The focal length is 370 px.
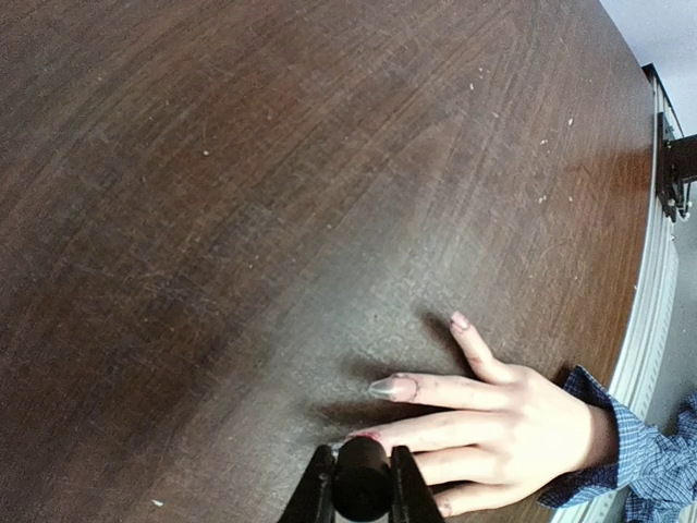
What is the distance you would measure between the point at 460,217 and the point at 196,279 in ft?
0.45

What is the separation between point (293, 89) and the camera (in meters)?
0.15

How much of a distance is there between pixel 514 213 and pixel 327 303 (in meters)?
0.14

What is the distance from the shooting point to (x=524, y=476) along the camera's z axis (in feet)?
0.56

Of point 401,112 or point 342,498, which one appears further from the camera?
point 401,112

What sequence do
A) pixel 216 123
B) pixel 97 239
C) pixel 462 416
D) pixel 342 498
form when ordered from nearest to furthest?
pixel 342 498 < pixel 97 239 < pixel 216 123 < pixel 462 416

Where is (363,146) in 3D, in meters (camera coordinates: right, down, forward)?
(0.002, -0.061, 0.170)

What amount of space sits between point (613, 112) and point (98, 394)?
50.1 centimetres

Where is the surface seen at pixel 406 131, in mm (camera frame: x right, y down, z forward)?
(26, -75, 183)

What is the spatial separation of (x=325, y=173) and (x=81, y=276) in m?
0.11

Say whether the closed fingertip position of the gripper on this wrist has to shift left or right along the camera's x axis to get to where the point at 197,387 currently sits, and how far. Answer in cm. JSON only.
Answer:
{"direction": "left", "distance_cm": 6.4}

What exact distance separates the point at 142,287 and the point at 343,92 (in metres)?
0.13

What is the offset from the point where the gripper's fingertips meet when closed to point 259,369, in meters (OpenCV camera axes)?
(-0.041, -0.013, 0.050)

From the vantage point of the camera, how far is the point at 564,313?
23.9 cm

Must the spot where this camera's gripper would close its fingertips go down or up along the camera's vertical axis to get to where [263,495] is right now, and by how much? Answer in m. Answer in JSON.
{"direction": "down", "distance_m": 0.045}

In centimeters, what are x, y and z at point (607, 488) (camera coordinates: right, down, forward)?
(16.4, 14.2, 17.4)

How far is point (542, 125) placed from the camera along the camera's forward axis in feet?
0.80

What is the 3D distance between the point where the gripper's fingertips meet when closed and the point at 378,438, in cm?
4.7

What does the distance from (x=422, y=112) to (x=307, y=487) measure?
18.6cm

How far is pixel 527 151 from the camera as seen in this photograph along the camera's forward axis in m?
0.23

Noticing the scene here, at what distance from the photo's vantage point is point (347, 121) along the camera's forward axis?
167mm

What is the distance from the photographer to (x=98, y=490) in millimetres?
107

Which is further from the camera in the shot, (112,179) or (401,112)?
(401,112)

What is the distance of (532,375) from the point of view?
0.623ft

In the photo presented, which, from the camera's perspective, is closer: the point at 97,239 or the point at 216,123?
the point at 97,239

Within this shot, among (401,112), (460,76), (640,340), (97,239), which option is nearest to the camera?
(97,239)

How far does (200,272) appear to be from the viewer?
134 mm
